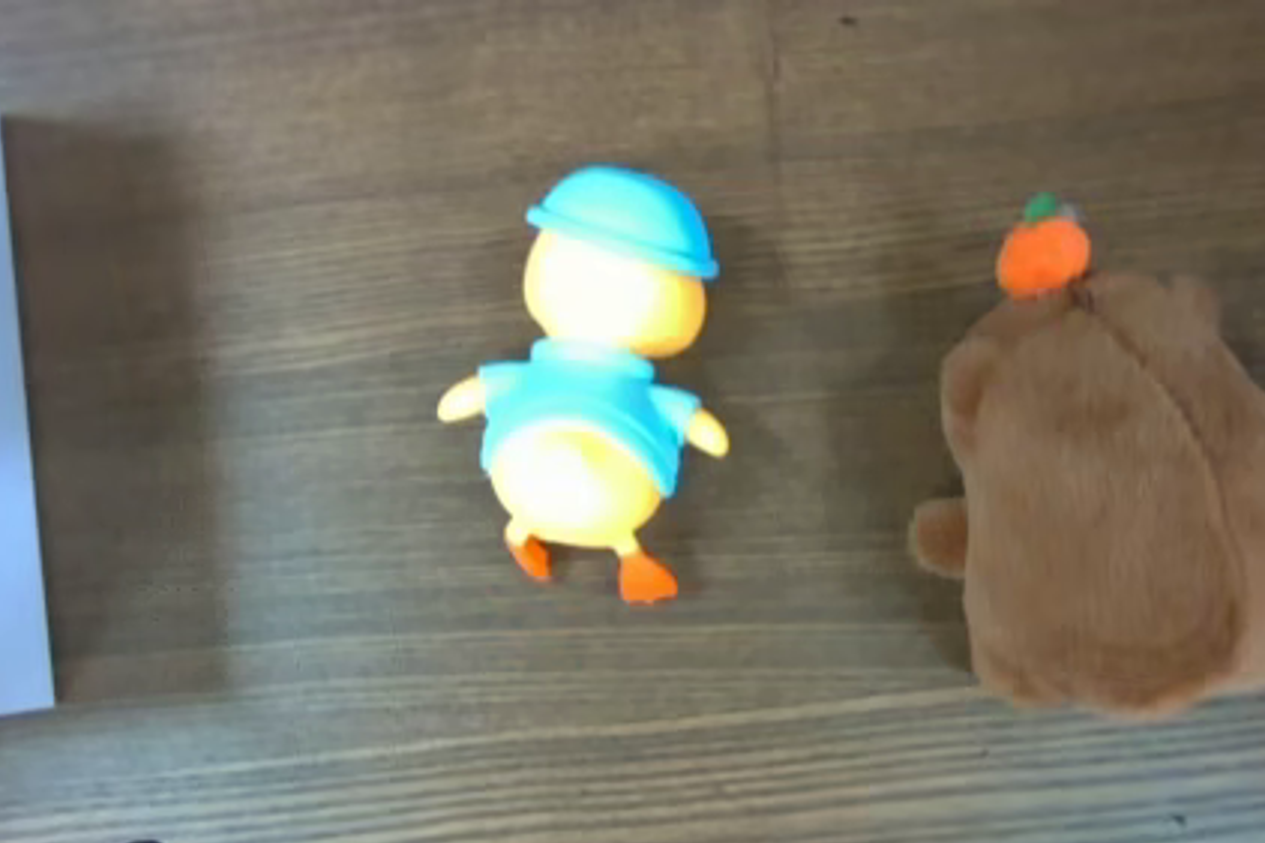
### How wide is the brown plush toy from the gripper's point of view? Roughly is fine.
Approximately 10 centimeters.

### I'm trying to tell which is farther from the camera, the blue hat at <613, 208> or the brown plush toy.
The blue hat.

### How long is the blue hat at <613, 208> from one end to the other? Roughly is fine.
Approximately 4 centimeters.

